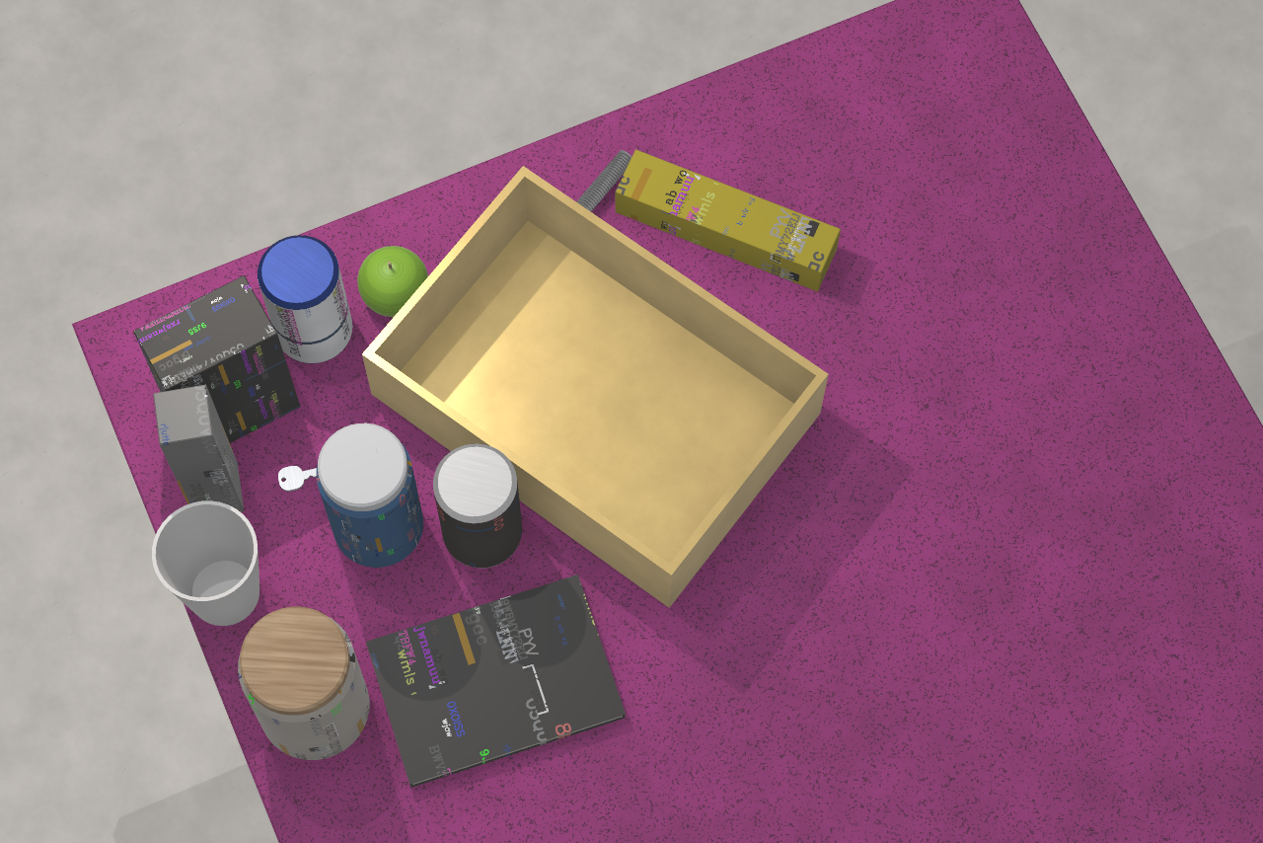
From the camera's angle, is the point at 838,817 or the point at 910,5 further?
the point at 910,5

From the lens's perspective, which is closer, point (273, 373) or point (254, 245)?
point (273, 373)

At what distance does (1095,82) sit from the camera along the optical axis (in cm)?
310.1

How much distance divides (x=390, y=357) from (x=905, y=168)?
48.6 centimetres

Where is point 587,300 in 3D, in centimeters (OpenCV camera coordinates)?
(-3.8, -10.3, 217.6)

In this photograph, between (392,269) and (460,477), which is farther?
(392,269)

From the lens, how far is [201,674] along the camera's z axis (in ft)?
9.27

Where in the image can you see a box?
[726, 220]

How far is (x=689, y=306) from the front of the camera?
2119 mm

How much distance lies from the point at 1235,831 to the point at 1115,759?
0.11 metres

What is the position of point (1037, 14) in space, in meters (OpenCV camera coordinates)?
(0.500, -0.501, 3.135)

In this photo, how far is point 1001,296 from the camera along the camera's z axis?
7.161 feet

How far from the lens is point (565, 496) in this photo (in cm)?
202.2

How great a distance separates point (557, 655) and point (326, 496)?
0.23 meters

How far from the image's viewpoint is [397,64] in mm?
3104

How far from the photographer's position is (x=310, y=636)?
1918 millimetres

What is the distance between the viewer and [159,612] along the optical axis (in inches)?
112.24

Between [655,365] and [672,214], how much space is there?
130 mm
